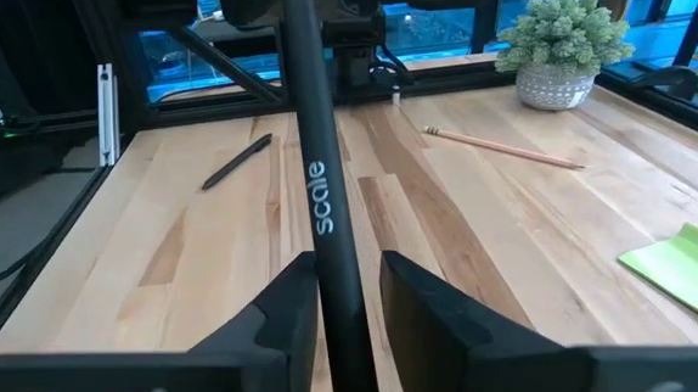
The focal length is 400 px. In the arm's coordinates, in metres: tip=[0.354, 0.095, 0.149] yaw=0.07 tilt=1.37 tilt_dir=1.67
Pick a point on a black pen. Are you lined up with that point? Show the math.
Black pen: at (264, 141)
Spot straight below the gripper: (355, 264)
Offset right in the image ≈ -0.101 m
Offset up in the image ≈ 0.412 m
Image right, in the arm's axes = (cos(yaw), sin(yaw)) = (cos(0.07), sin(0.07)) = (0.998, 0.070)
Image up, in the arm's axes = (-sin(yaw), cos(yaw)) = (-0.070, 0.998)
Move = offset right × image right + offset up × image up = -0.101 × (0.998, 0.070) + 0.412 × (-0.070, 0.998) = (-0.130, 0.404) m
Target = tip + move = (0.354, 0.095) + (-0.130, 0.404) = (0.224, 0.499) m
Distance to move = √((-0.130)² + 0.404²) = 0.424 m
Lined up (within 0.02 m)? 0.424 ≥ 0.02, so no
